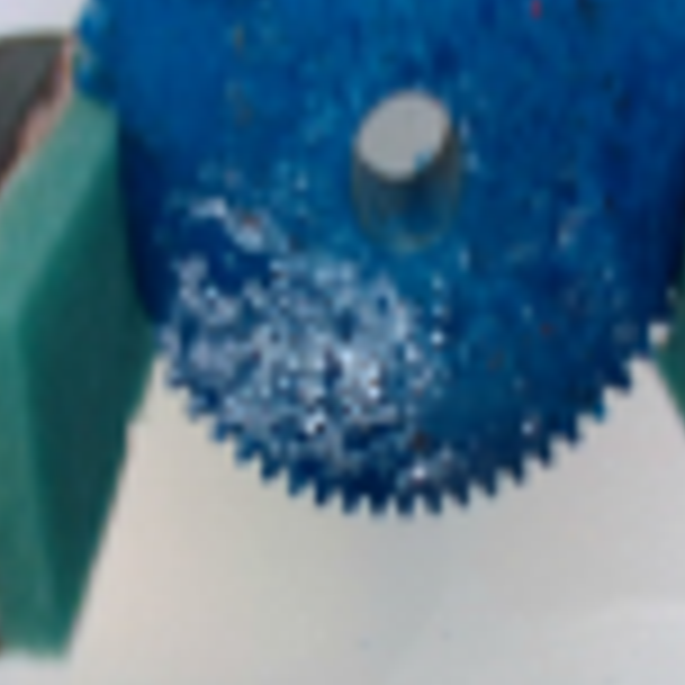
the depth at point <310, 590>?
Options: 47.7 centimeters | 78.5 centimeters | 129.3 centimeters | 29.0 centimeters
29.0 centimeters
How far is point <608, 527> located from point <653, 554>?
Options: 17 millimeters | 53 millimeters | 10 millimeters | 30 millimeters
30 millimeters
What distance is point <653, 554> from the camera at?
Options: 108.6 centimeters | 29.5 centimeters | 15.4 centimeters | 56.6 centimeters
29.5 centimeters
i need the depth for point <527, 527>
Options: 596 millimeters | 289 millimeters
289 millimeters
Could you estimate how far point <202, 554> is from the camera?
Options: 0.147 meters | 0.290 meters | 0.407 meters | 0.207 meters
0.290 meters
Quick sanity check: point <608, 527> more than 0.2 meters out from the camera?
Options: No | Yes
Yes
